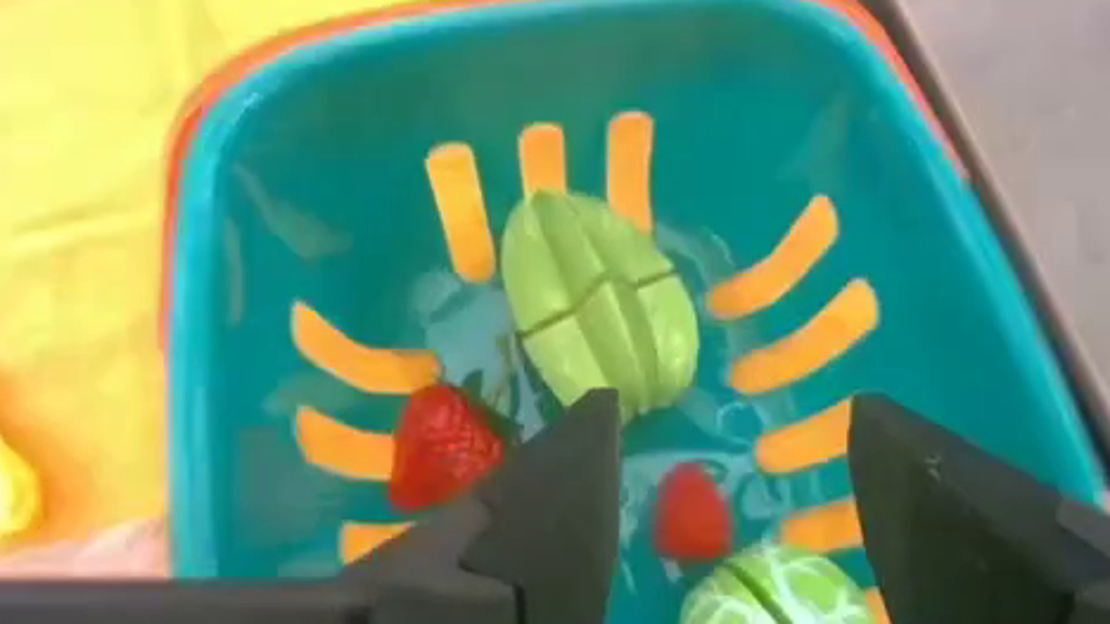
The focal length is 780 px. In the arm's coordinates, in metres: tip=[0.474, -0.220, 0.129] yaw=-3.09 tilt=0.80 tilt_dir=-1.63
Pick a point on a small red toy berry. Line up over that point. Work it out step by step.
Small red toy berry: pixel (691, 523)
Going straight down, the gripper lands at: (640, 567)
Offset right in the image ≈ 0.015 m
Offset up in the image ≈ 0.013 m
Image right, in the arm's axes = (cos(yaw), sin(yaw)) = (cos(-3.09), sin(-3.09)) = (-0.999, -0.052)
Image up, in the arm's axes = (-sin(yaw), cos(yaw)) = (0.052, -0.999)
Move = offset right × image right + offset up × image up = 0.015 × (-0.999, -0.052) + 0.013 × (0.052, -0.999) = (-0.014, -0.014) m
Target = tip + move = (0.474, -0.220) + (-0.014, -0.014) = (0.460, -0.234) m
Distance to move = √((-0.014)² + (-0.014)²) = 0.01980 m
Lined up to begin with (within 0.02 m)? 0.01980 < 0.02, so yes
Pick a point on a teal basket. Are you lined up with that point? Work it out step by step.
Teal basket: pixel (700, 96)
Going straight down, the gripper lands at: (640, 567)
Offset right in the image ≈ 0.009 m
Offset up in the image ≈ 0.113 m
Image right, in the arm's axes = (cos(yaw), sin(yaw)) = (cos(-3.09), sin(-3.09)) = (-0.999, -0.052)
Image up, in the arm's axes = (-sin(yaw), cos(yaw)) = (0.052, -0.999)
Move = offset right × image right + offset up × image up = 0.009 × (-0.999, -0.052) + 0.113 × (0.052, -0.999) = (-0.003, -0.113) m
Target = tip + move = (0.474, -0.220) + (-0.003, -0.113) = (0.471, -0.333) m
Distance to move = √((-0.003)² + (-0.113)²) = 0.113 m
Lined up (within 0.02 m)? 0.113 ≥ 0.02, so no
